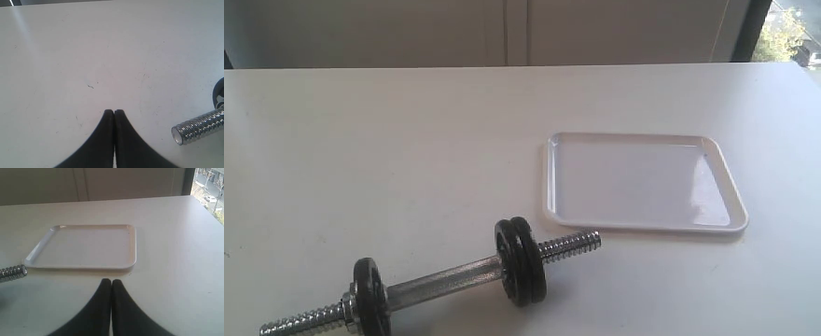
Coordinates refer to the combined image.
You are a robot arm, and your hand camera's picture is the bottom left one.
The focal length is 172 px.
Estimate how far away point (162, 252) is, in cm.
41.3
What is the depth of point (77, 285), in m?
0.354
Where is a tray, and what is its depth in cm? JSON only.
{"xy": [83, 246], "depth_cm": 46.1}
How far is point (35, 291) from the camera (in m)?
0.351
